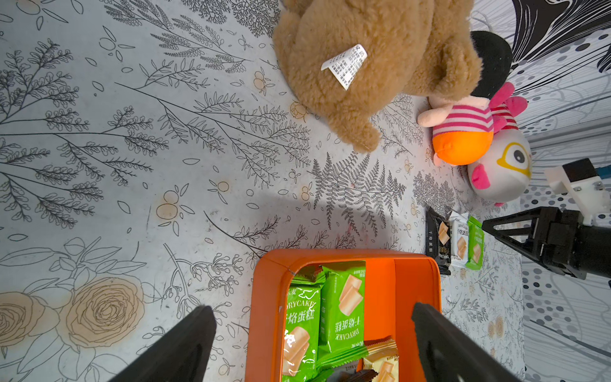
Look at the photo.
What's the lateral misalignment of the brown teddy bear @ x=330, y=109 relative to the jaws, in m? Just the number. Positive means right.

0.019

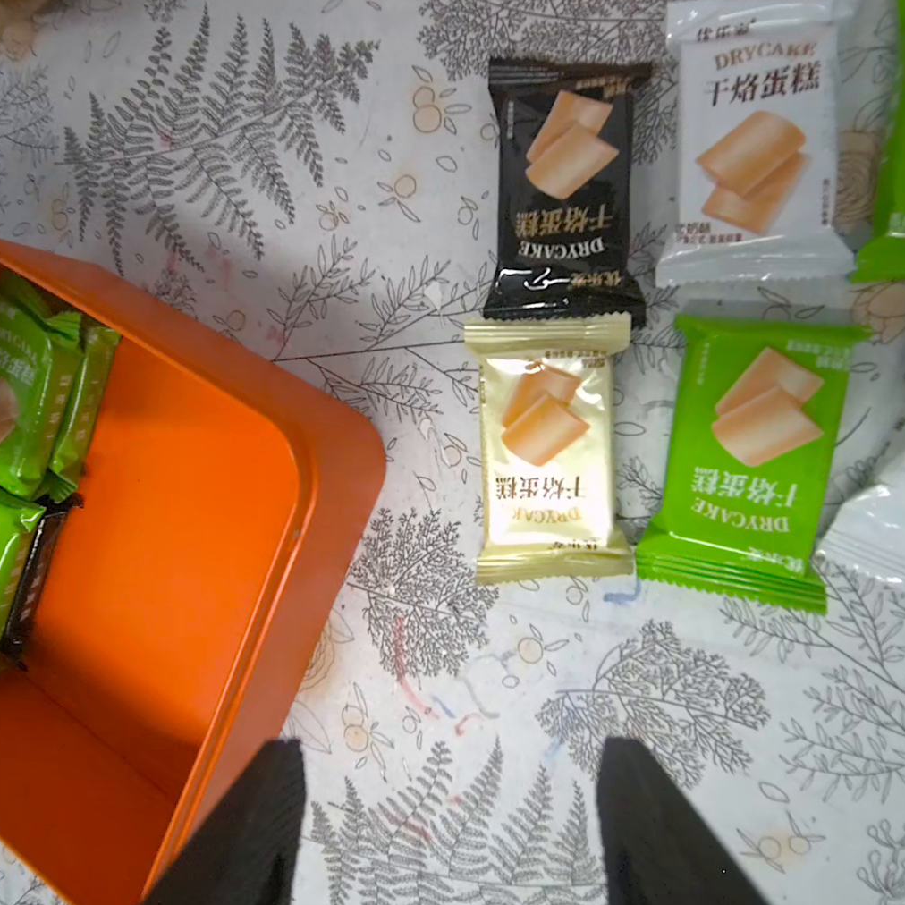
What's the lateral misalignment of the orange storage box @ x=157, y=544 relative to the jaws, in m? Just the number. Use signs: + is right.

-0.131

